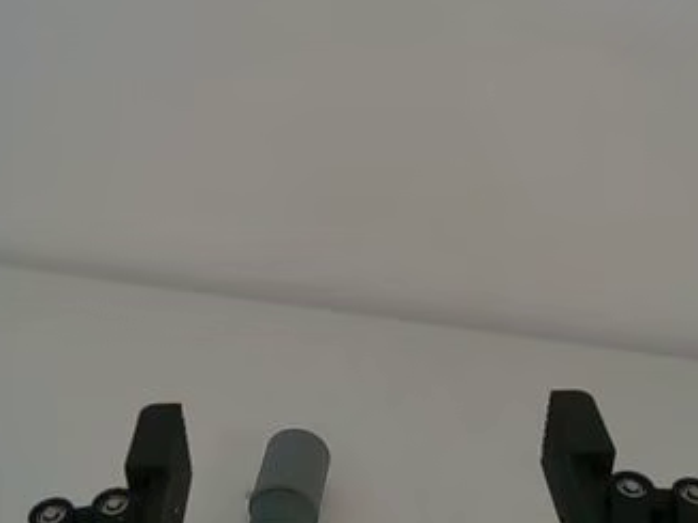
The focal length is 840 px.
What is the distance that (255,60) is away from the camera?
16.75 inches

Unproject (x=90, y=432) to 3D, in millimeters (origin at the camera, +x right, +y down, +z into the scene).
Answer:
(-120, 80, 384)

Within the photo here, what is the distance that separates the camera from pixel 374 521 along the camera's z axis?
0.335 metres

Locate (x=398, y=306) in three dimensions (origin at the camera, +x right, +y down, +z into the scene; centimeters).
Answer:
(2.8, 2.6, 47.8)

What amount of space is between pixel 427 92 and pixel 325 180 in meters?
0.074

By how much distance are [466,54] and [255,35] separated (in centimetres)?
10.4

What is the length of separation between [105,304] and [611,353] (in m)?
0.283

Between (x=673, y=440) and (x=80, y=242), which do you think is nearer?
(x=673, y=440)

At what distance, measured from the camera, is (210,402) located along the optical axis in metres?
0.407

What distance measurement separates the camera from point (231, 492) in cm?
35.5

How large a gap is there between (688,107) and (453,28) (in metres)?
0.112

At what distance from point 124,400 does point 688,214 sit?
28.9cm

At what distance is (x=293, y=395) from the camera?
0.412 meters

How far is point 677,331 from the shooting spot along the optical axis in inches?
17.40

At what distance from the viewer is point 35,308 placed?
0.473m

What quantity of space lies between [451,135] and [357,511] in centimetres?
18.9

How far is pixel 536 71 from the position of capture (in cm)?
39.4

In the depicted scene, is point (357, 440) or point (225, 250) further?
point (225, 250)

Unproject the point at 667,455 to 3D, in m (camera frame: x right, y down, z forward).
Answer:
(0.141, 0.086, 0.368)

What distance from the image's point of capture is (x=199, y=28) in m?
0.425
